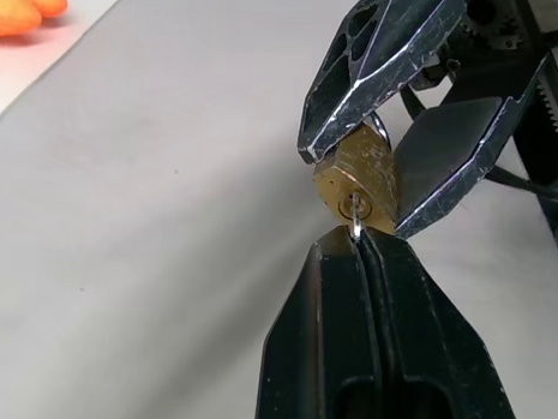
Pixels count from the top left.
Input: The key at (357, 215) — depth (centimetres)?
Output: 9.8 cm.
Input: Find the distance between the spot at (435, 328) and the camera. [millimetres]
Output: 65 mm.
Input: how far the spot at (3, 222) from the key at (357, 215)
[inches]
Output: 7.7 in.
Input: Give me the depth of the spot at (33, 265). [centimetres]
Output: 21.6 cm.
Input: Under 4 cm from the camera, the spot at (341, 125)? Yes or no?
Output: No.
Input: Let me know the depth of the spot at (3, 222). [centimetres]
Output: 22.8 cm.
